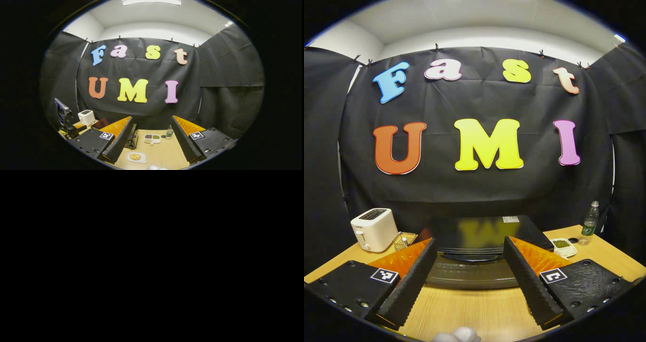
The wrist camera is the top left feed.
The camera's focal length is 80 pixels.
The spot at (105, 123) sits 506 mm from the camera.
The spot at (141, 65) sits 895 mm from the camera.
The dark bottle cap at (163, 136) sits 610 mm from the camera.
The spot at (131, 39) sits 893 mm from the camera.
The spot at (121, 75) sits 860 mm from the camera.
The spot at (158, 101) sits 866 mm from the camera.
